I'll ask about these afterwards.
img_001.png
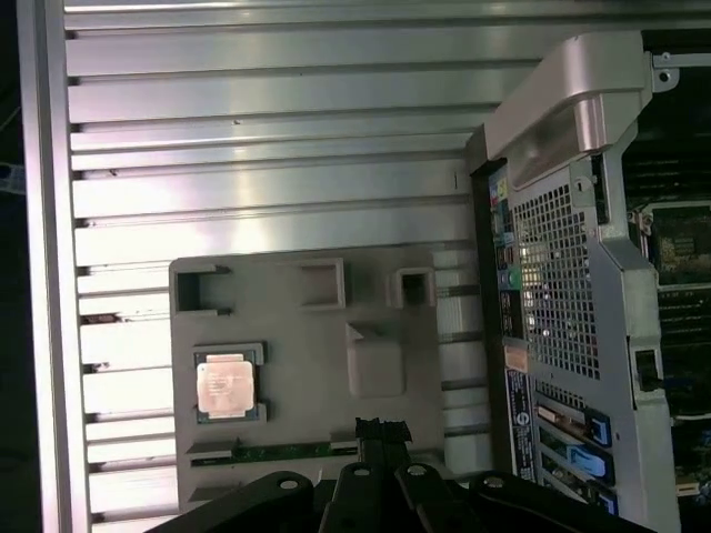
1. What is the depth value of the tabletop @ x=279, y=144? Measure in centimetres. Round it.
37
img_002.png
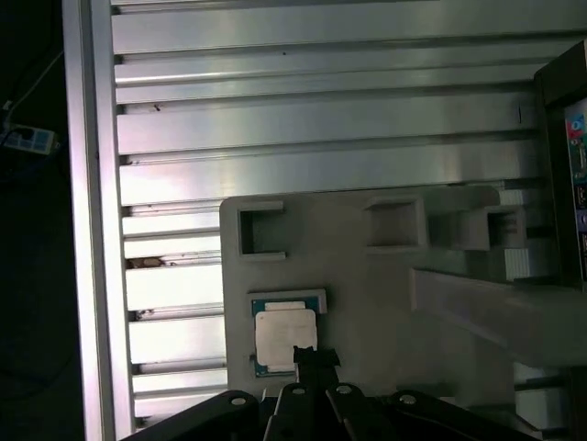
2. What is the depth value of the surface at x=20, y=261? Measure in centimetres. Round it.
106
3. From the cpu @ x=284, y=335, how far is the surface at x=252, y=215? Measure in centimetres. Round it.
9
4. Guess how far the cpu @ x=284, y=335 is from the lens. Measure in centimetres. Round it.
26
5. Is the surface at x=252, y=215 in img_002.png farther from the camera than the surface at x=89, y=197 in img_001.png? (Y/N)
N
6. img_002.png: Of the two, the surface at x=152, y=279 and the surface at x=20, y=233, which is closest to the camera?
surface at x=152, y=279
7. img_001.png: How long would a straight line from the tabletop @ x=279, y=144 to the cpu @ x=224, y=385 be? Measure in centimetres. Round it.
20
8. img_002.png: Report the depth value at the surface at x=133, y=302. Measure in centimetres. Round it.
27
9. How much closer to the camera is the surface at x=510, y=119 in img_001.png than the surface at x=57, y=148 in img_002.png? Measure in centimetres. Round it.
79
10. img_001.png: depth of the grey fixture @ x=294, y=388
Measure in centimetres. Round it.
36
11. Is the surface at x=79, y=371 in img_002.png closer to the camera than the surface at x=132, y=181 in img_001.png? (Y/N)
N
